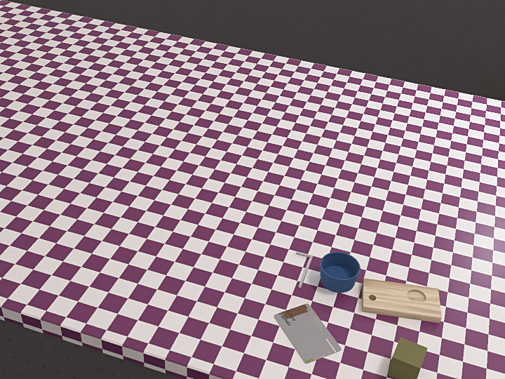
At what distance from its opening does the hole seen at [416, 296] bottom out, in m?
about 0.004 m
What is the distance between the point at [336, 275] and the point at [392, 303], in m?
about 0.088 m
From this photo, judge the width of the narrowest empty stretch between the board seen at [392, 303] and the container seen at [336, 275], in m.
about 0.009 m
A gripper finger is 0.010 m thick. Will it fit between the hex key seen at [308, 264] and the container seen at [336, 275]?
yes
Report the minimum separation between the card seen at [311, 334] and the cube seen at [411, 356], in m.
about 0.063 m
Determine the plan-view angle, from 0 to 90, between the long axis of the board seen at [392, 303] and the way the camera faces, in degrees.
about 85 deg
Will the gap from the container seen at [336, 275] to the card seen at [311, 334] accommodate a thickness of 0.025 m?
yes
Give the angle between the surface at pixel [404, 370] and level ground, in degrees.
about 90 deg
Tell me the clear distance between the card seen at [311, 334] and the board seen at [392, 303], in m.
about 0.059 m
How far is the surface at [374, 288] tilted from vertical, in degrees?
about 90 deg
